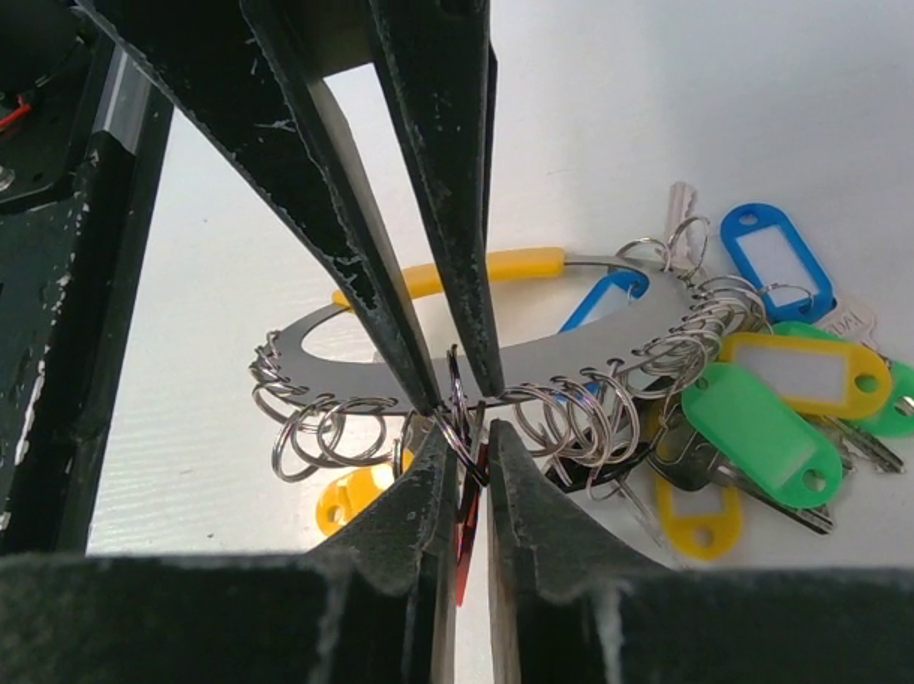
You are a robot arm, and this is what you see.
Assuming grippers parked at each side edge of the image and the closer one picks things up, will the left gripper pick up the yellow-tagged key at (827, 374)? no
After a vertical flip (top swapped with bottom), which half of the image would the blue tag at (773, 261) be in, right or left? right
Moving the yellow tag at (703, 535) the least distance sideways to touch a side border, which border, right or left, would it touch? right
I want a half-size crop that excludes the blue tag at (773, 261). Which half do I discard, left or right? right
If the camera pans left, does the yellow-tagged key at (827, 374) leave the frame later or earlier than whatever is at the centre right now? earlier
